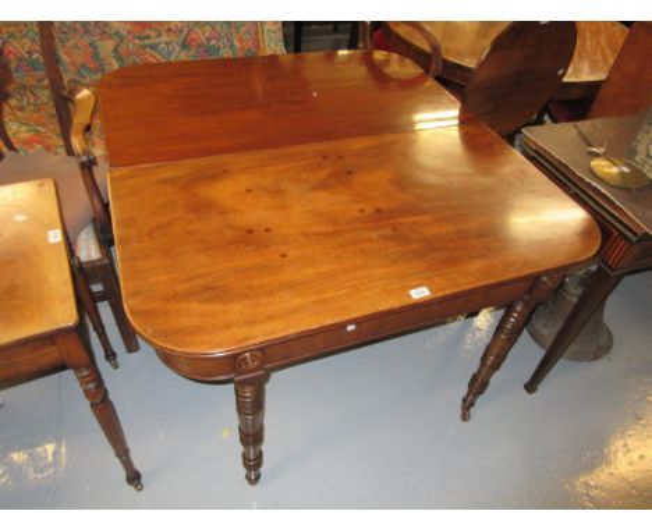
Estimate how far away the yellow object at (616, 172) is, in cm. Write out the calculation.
Opposite edges: (589, 162), (646, 184)
Real size ≈ 15.6 cm
Apparent size = √((646 - 589)² + (184 - 162)²) = 61 px
Focal length ≈ 430 px
Distance from the camera = focal length × real size / apparent size = 430 × 15.6 / 61 = 110.0 cm
